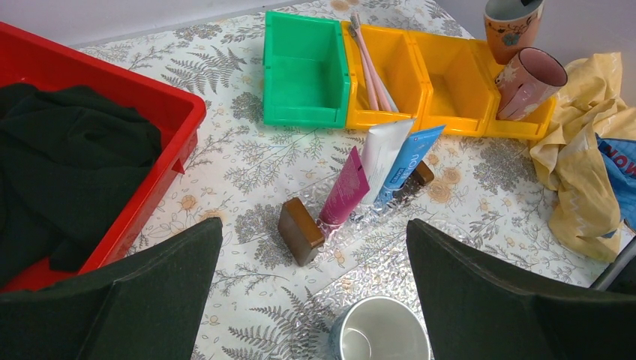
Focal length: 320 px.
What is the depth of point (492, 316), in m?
0.08
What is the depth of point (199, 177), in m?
0.43
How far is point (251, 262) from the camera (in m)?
0.39
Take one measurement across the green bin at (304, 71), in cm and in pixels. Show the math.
Physical size: about 12.3 cm
Edge pixels: (263, 68), (349, 72)
Size in the image = sqrt((349 - 263)^2 + (72 - 68)^2) = 86 px
